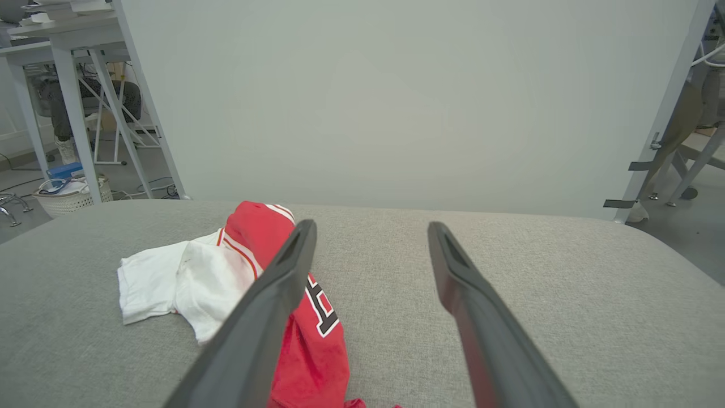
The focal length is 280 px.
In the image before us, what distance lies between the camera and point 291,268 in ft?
0.272

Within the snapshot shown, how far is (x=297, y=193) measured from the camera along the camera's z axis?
30.56 inches

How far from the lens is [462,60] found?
21.85 inches

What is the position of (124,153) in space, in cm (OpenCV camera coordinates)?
(-189.1, -39.3, 216.7)

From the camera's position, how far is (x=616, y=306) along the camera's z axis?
0.269 metres

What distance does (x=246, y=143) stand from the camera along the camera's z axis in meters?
0.735

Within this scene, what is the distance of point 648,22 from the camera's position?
46.8 cm

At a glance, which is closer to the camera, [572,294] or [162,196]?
[572,294]

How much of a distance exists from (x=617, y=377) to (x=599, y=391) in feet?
0.079

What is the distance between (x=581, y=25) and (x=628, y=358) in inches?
22.11

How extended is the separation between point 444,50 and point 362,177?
1.092 feet

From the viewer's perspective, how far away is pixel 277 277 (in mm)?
80

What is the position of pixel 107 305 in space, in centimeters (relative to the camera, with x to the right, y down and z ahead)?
(-27.2, 11.1, 28.8)

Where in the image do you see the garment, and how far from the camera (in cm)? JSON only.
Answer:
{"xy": [249, 266], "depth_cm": 31.2}

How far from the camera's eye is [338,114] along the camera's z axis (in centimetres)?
65.1

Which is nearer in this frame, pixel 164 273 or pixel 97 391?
pixel 97 391

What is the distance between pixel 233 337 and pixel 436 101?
0.623 metres

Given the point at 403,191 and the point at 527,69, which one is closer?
the point at 527,69
